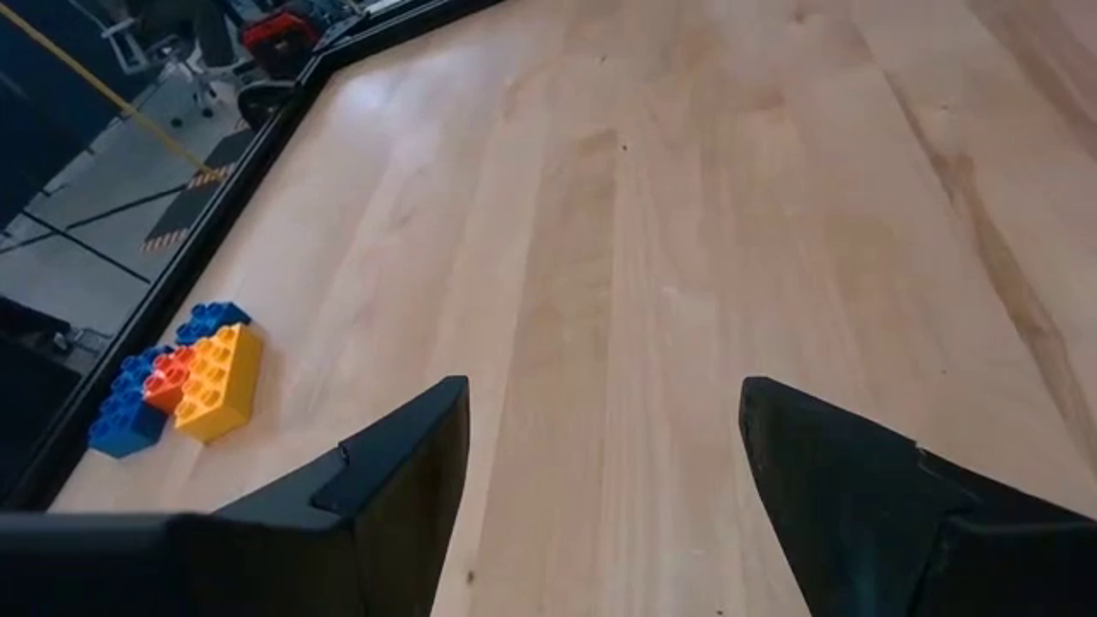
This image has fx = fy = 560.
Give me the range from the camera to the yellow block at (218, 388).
about 11.9 inches
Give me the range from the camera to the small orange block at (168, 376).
about 12.9 inches
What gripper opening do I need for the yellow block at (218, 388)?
about 1.5 inches
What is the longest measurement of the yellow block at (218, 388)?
about 2.7 inches
